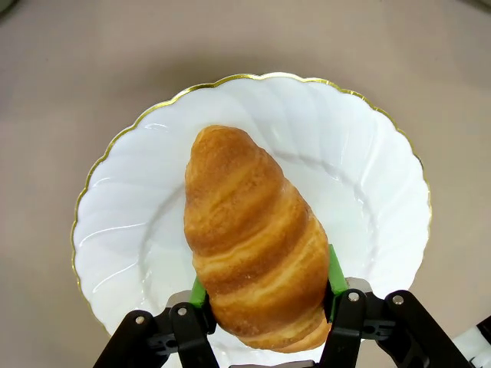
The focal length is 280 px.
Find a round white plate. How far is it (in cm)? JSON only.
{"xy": [360, 169], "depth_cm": 14.0}
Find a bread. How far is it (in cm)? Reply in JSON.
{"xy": [253, 238], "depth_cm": 10.4}
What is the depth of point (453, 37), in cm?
12.9
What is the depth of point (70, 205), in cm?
13.6
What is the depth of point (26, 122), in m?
0.116
